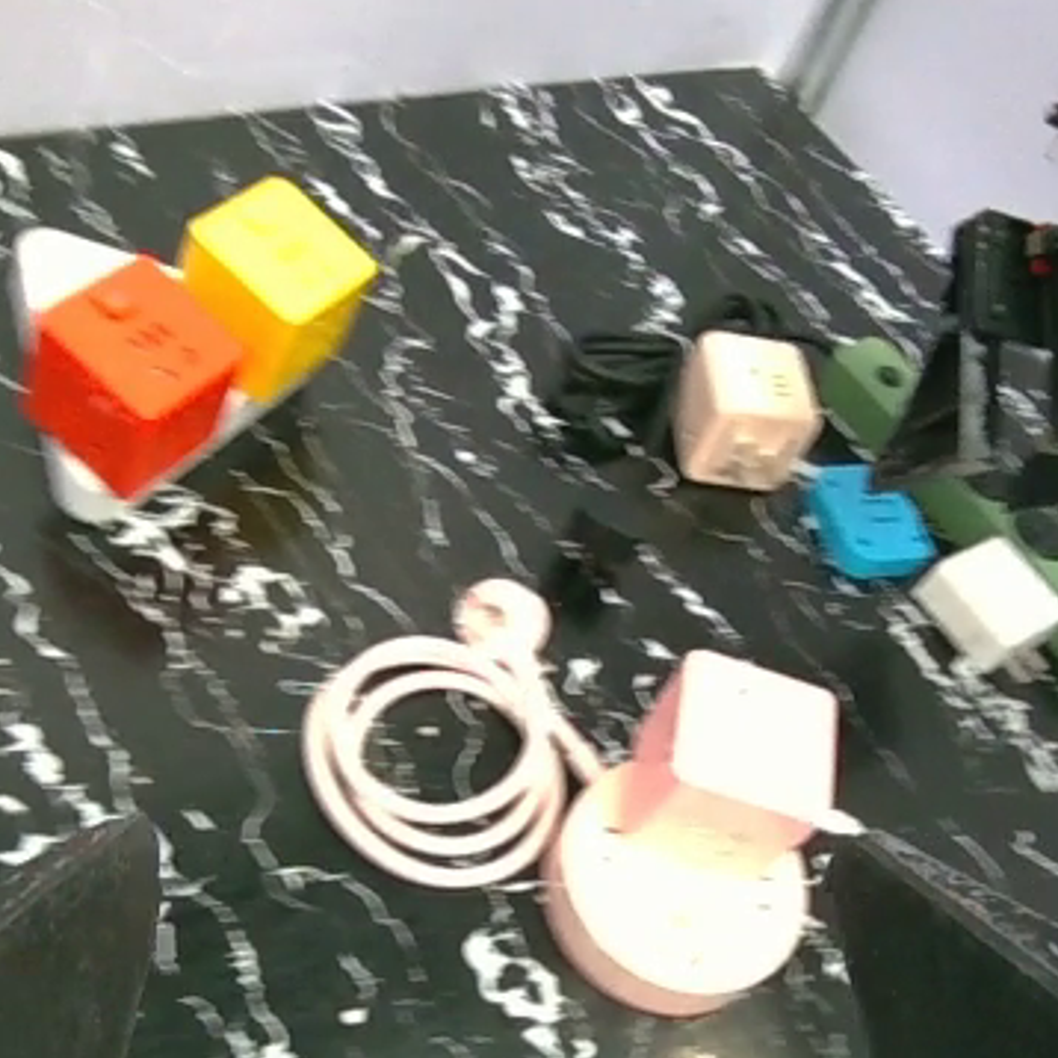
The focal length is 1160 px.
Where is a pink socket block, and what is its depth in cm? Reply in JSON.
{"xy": [734, 749], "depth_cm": 41.5}
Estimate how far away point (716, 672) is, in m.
0.43
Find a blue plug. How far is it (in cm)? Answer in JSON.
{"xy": [873, 536], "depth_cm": 60.5}
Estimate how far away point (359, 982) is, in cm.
42.3
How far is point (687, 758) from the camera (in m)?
0.41
